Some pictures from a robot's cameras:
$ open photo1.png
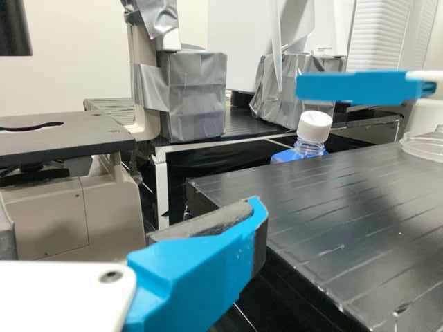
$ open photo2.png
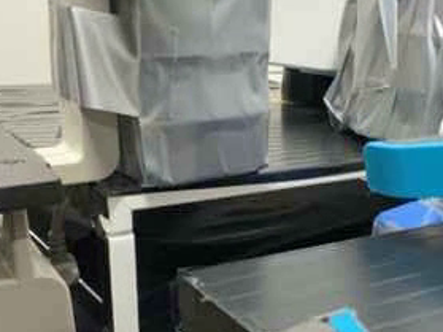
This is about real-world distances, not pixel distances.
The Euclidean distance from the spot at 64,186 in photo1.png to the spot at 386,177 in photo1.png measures thirteen inches.
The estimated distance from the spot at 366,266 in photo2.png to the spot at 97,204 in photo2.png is seven inches.
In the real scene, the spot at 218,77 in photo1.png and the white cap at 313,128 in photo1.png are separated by five inches, point to point.
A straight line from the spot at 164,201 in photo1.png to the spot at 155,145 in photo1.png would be three inches long.
